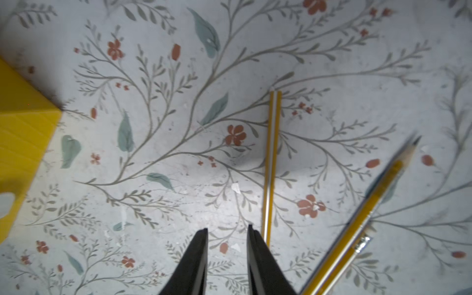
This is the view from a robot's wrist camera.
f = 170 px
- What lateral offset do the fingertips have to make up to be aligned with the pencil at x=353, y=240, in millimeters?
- Right 88 millimeters.
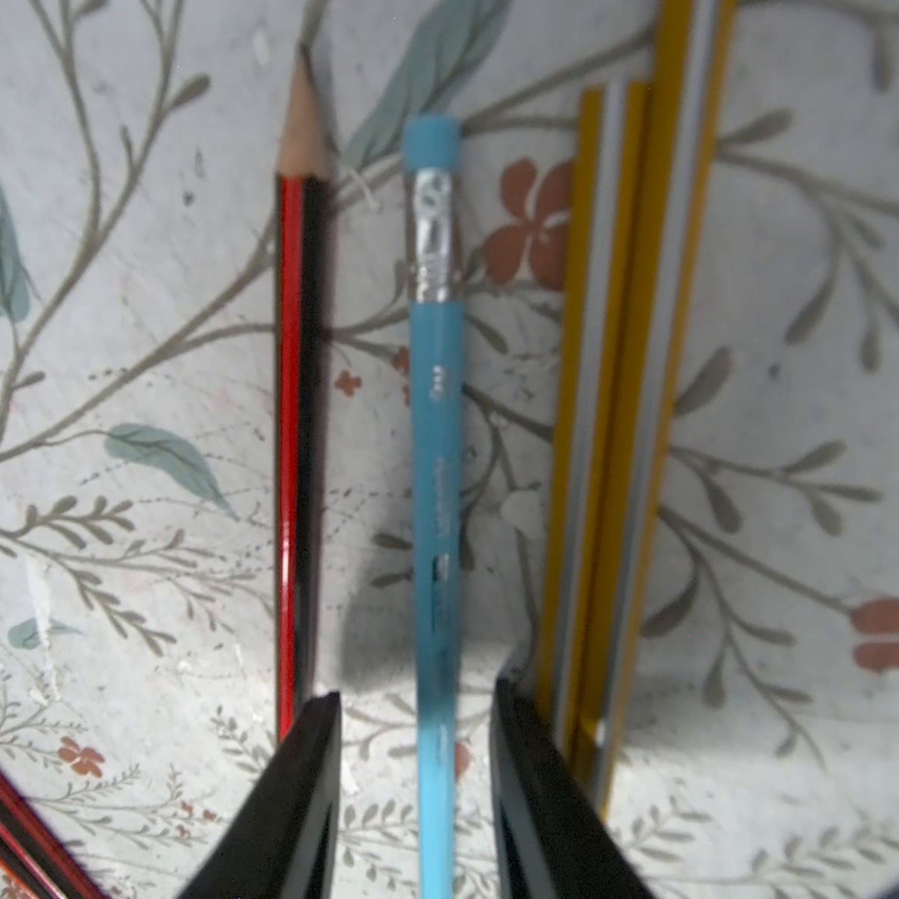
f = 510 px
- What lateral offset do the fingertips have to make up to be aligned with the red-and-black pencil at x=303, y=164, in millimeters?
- Left 17 millimeters.
